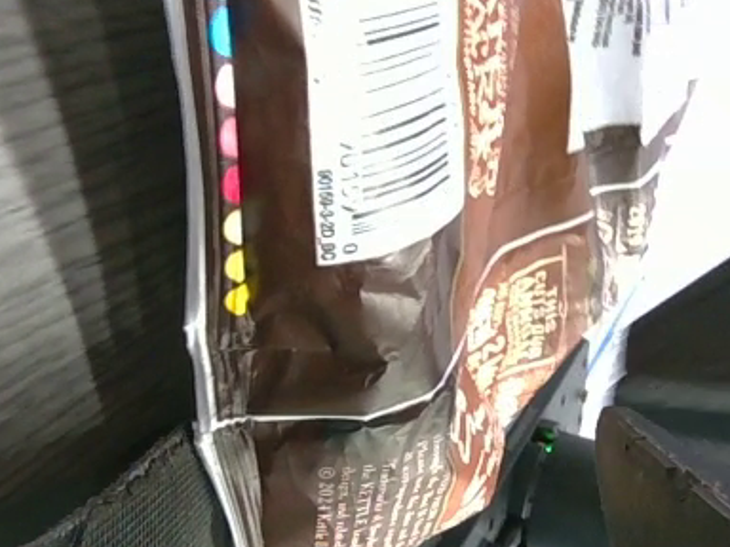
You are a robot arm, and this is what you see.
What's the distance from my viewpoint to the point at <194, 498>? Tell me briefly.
From the viewpoint of this photo, the point at <194, 498> is 129mm away.

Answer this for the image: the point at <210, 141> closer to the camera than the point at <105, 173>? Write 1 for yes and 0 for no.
1

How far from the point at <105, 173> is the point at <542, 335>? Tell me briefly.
Measured in 3D, the distance from the point at <542, 335> to the point at <105, 173> is 133mm.

